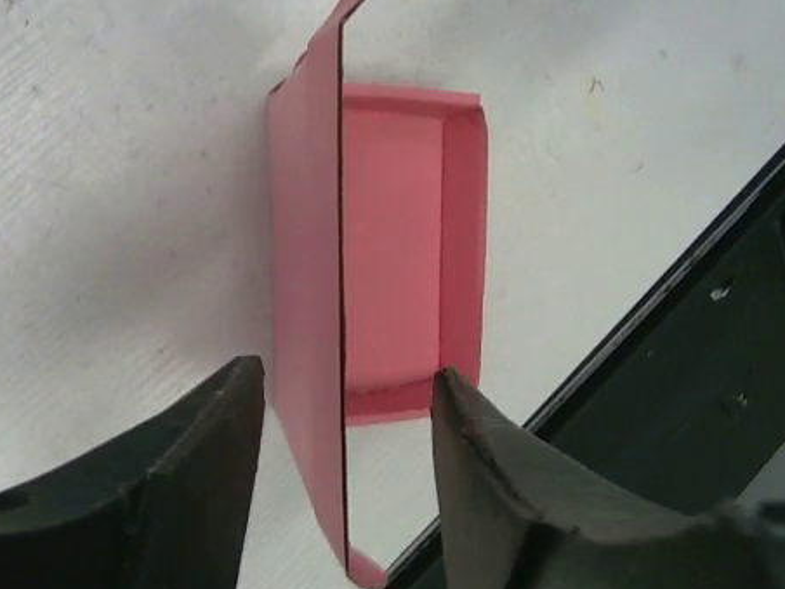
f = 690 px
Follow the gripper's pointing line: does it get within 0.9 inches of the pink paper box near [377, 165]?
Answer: No.
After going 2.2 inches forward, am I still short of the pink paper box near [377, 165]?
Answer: Yes.
